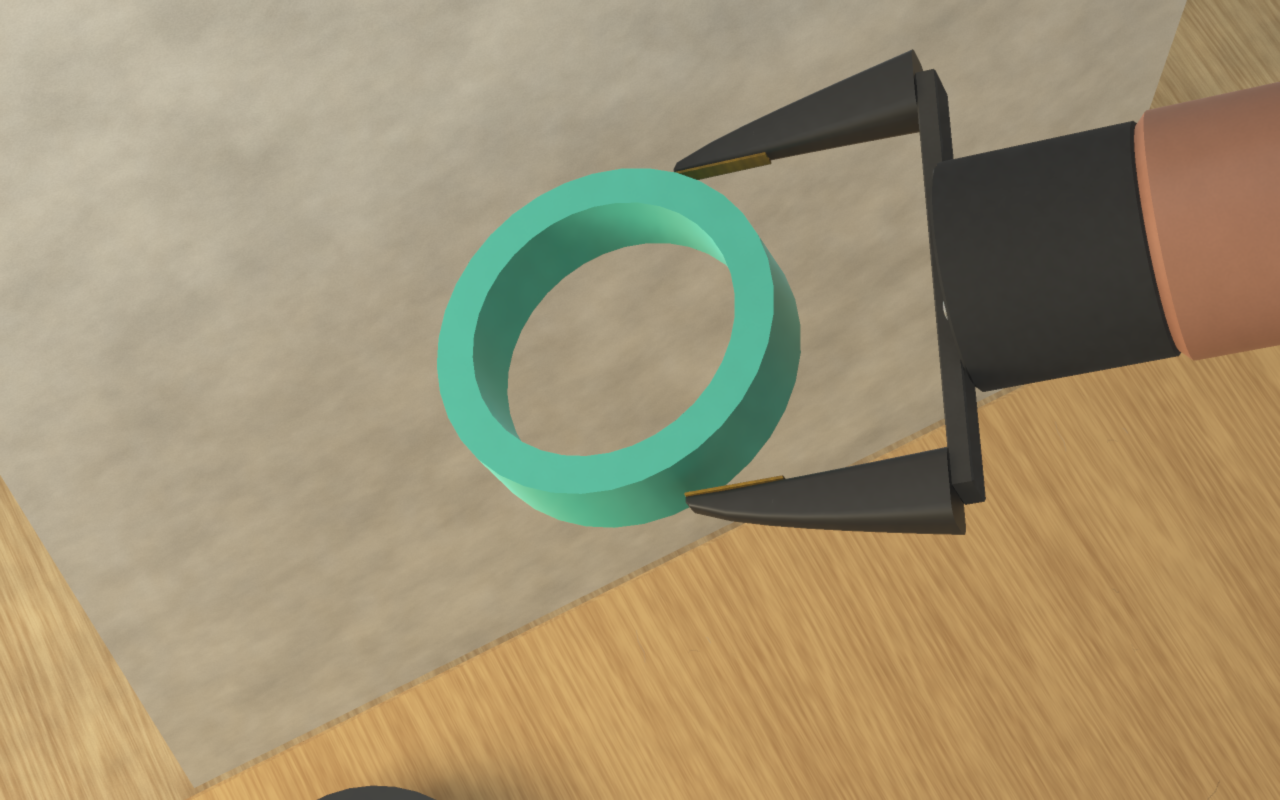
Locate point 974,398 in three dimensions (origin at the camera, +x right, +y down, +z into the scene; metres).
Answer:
(0.086, 0.000, 0.641)

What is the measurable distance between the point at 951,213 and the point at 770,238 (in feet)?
2.381

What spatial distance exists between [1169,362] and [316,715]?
77.3 cm

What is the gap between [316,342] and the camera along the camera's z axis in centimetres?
119.8

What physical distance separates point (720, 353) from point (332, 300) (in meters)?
0.341

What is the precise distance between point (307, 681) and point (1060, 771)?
0.718 metres

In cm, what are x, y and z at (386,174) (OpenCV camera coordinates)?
(-11.1, -9.9, 109.7)

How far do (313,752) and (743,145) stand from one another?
14.96 inches

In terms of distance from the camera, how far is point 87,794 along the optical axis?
1.639 metres

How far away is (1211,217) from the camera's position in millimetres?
602

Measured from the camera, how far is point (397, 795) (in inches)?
36.90

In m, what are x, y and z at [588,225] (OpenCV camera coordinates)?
(-0.014, -0.049, 0.698)

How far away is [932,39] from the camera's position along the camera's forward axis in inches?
48.99

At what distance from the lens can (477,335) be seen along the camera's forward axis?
68.8 centimetres

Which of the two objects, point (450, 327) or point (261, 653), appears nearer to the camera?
point (450, 327)

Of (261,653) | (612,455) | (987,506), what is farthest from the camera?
(261,653)

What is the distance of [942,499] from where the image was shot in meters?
0.620

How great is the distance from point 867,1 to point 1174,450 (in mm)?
285

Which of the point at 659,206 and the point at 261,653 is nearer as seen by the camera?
the point at 659,206

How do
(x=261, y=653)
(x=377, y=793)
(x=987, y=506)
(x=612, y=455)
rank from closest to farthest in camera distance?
(x=612, y=455) < (x=377, y=793) < (x=987, y=506) < (x=261, y=653)

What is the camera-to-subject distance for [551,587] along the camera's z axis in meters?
1.649

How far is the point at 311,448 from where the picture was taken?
4.246ft

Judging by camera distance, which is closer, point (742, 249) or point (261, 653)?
point (742, 249)
